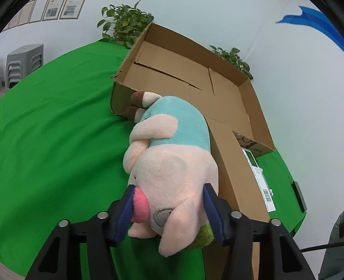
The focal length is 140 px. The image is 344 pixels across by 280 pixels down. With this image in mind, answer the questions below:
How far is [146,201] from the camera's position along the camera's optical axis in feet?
0.347

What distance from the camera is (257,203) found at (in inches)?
5.84

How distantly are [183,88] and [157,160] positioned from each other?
0.290 m

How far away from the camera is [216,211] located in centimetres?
7.9

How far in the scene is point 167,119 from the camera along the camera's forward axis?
6.05 inches

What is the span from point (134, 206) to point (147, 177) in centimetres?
2.6

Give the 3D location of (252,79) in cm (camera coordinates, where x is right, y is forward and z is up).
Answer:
(65.0, 94.4, 50.1)

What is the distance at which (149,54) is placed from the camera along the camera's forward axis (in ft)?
1.226

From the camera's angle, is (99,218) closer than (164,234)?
Yes

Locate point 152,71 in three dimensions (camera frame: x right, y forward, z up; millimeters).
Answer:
(-50, 342, 179)

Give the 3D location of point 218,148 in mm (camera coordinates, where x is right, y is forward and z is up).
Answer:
(67, 196, -11)

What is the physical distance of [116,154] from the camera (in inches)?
7.56

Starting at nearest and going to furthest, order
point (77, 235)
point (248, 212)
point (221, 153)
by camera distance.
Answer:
point (77, 235) → point (248, 212) → point (221, 153)

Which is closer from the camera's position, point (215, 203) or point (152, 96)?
point (215, 203)

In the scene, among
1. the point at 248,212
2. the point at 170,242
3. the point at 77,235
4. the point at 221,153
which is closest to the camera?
the point at 77,235

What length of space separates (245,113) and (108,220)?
0.531 meters

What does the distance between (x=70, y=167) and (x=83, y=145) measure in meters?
0.039

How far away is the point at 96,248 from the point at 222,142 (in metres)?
0.207

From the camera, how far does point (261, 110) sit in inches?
16.55

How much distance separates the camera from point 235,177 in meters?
0.169

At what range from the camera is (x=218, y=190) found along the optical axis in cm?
17.1

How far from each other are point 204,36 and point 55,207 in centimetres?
131.0

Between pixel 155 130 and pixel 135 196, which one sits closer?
pixel 135 196
